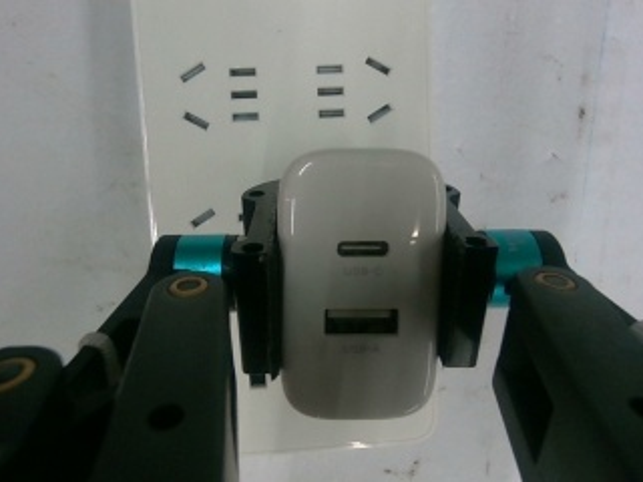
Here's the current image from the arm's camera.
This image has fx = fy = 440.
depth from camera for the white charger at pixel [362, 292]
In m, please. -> Around 0.093 m.
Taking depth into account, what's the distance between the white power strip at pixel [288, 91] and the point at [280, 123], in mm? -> Looks like 10 mm.
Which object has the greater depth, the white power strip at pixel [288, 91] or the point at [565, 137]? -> The point at [565, 137] is more distant.
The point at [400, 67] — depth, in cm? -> Roughly 12.9 cm.
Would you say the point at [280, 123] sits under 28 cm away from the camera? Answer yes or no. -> yes
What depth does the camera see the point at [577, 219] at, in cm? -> Its depth is about 17.0 cm.
